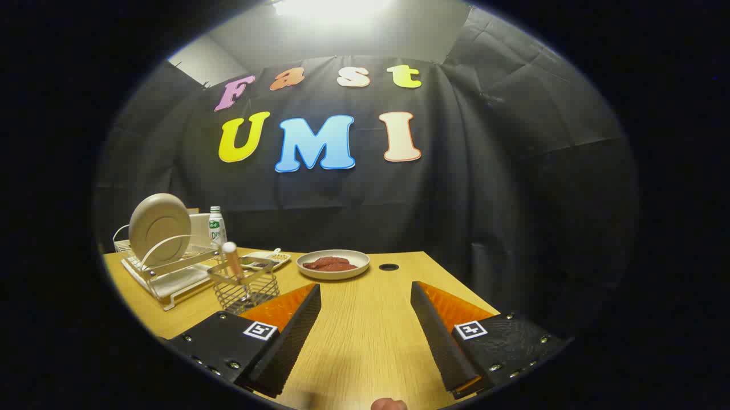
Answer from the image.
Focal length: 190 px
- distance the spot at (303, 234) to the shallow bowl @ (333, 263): 311 mm
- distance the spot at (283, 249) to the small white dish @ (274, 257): 210 mm
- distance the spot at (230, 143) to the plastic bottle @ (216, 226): 585 mm
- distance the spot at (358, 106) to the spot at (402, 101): 240 mm
